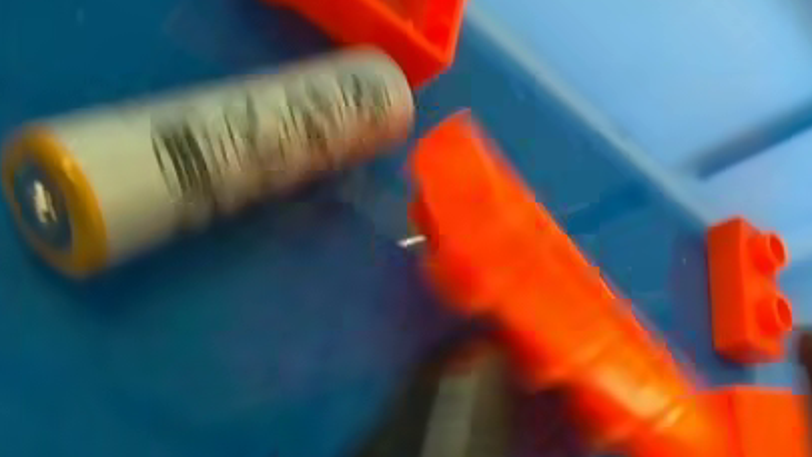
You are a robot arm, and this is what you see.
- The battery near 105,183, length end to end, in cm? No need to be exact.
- Approx. 5 cm
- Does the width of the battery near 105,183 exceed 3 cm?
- No
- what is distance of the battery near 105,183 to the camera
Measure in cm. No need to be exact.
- Approx. 8 cm
